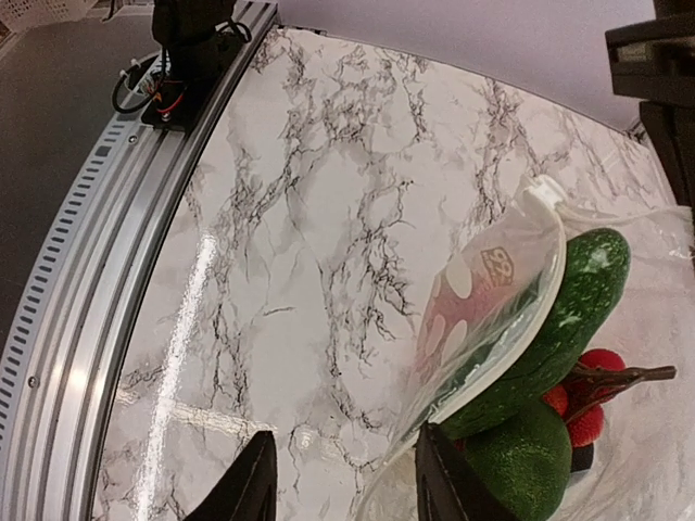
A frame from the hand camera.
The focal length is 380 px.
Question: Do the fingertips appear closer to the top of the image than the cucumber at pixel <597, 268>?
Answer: no

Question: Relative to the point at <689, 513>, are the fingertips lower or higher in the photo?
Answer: higher

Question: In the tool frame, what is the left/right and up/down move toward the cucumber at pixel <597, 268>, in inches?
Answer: right: 3.4 inches / up: 1.5 inches

